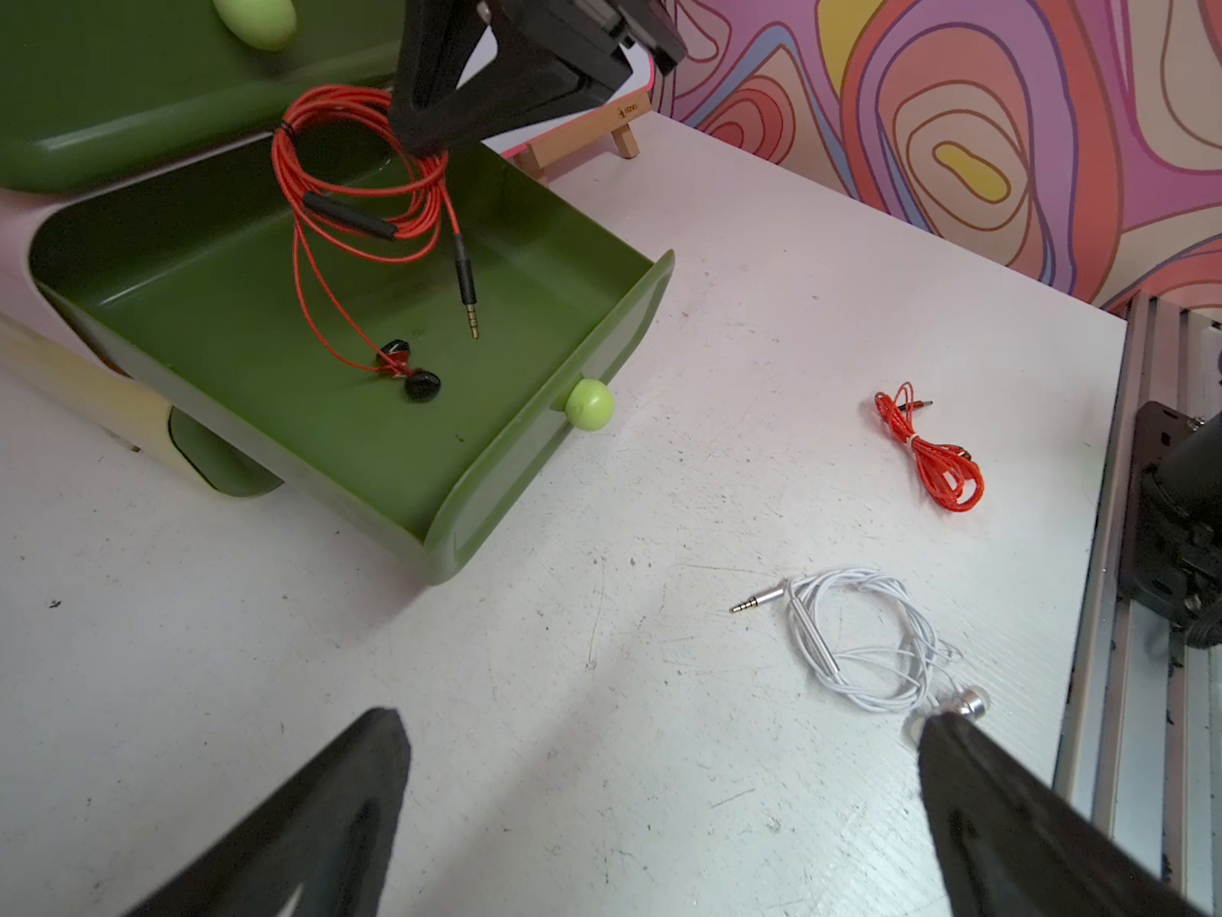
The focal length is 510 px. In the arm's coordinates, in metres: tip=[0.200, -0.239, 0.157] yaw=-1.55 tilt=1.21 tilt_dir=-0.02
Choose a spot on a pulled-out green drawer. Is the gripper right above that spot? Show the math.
Pulled-out green drawer: pixel (218, 318)
Where the gripper would land: (633, 849)
Error right in the image: about -0.198 m
Error up in the image: about 0.166 m
Image right, in the arm's axes = (cos(yaw), sin(yaw)) = (cos(-1.55), sin(-1.55)) = (0.021, -1.000)
Image up, in the arm's axes = (-sin(yaw), cos(yaw)) = (1.000, 0.021)
Move = error right * image right + error up * image up = -0.198 * (0.021, -1.000) + 0.166 * (1.000, 0.021) = (0.162, 0.201) m
Target = tip + move = (0.200, -0.239) + (0.162, 0.201) = (0.362, -0.038) m
Distance to move = sqrt(0.162^2 + 0.201^2) = 0.258 m
Lined up (within 0.02 m)? 0.258 >= 0.02, so no
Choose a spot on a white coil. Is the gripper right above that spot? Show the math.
White coil: pixel (863, 643)
Where the gripper would land: (633, 849)
Error right in the image: about 0.117 m
Error up in the image: about 0.084 m
Image right, in the arm's axes = (cos(yaw), sin(yaw)) = (cos(-1.55), sin(-1.55)) = (0.021, -1.000)
Image up, in the arm's axes = (-sin(yaw), cos(yaw)) = (1.000, 0.021)
Move = error right * image right + error up * image up = 0.117 * (0.021, -1.000) + 0.084 * (1.000, 0.021) = (0.086, -0.115) m
Target = tip + move = (0.200, -0.239) + (0.086, -0.115) = (0.286, -0.354) m
Distance to move = sqrt(0.086^2 + (-0.115)^2) = 0.144 m
Lined up (within 0.02 m)? 0.144 >= 0.02, so no
